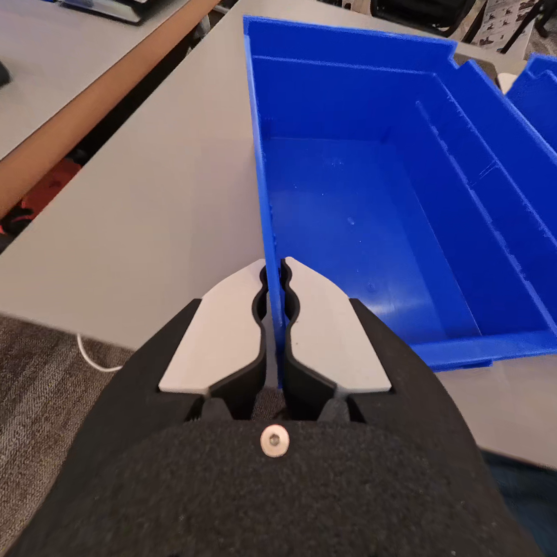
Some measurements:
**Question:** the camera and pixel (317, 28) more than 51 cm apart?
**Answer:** no

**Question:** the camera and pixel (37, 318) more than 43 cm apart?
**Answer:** no

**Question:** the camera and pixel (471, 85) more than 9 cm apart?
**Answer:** yes

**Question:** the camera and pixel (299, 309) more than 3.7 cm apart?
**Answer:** yes

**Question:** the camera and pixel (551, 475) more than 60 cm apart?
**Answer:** no

